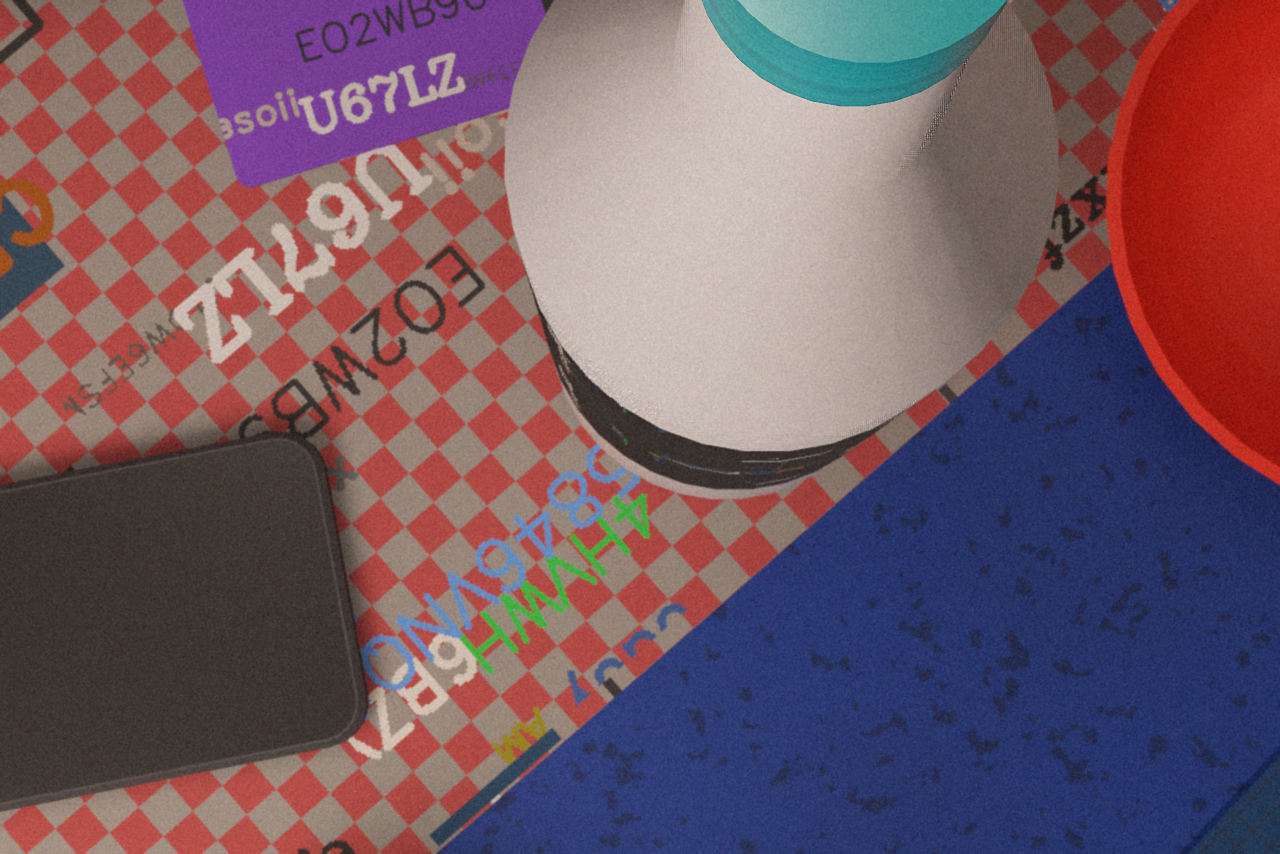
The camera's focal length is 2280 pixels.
**Checking: how far is the spot at 383,608 from my camera right now? Reply in plain English.**
The distance between the lens and the spot at 383,608 is 49.1 cm.

**What's the depth of the spot at 1187,385 in this frame? Reply in plain English.**
From where the picture was taken, the spot at 1187,385 is about 46.5 cm away.

**How far does the spot at 516,266 lie from the point of view of this shot? Reply in plain English.**
In camera coordinates, the spot at 516,266 has a depth of 49.7 cm.

**What's the distance from my viewpoint to the spot at 1164,539? Reply in plain English.**
The range from the camera to the spot at 1164,539 is 49.3 cm.

**Estimate the camera's range to the spot at 402,209. Reply in plain English.**
Relative to the camera, the spot at 402,209 sits at a depth of 49.8 cm.

**How far back from the lens is the spot at 227,155? Reply in plain English.**
Seen from the camera, the spot at 227,155 lies at a depth of 49.9 cm.

**Depth to the spot at 318,34, please. Reply in plain English.**
Along the camera's viewing axis, the spot at 318,34 is 50.0 cm out.

